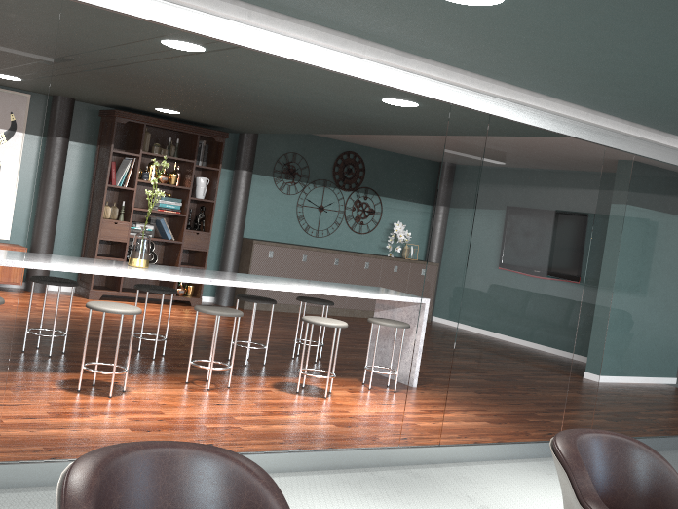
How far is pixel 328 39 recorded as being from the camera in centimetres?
383

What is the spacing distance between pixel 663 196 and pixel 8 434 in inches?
162

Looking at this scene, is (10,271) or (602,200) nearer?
(10,271)

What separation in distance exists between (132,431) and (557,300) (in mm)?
2499

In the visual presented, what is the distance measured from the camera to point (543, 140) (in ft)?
15.9

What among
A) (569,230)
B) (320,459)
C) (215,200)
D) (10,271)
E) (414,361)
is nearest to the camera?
(10,271)

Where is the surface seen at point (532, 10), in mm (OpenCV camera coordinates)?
(680, -858, 3019)

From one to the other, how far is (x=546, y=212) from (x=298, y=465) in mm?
2019

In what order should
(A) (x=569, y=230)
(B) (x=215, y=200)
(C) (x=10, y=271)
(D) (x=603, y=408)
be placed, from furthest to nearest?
(B) (x=215, y=200) > (D) (x=603, y=408) > (A) (x=569, y=230) > (C) (x=10, y=271)

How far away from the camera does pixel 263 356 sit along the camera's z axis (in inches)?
281

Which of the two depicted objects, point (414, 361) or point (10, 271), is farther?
point (414, 361)

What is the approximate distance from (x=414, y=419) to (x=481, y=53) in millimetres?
1910

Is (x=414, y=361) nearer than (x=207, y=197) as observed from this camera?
Yes

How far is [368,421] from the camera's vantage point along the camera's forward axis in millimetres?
5372

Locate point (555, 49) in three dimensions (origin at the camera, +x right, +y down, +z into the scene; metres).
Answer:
(0.89, -0.85, 3.55)

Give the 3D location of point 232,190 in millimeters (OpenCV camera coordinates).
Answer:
(-1260, -754, 10168)

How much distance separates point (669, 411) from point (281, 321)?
4.71 meters

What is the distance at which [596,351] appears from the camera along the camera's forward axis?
5.34 m

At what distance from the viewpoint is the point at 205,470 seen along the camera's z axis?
5.09 ft

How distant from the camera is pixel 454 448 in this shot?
4.69m

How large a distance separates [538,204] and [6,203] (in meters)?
2.90

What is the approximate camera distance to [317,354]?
720 centimetres

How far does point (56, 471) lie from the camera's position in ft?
11.2
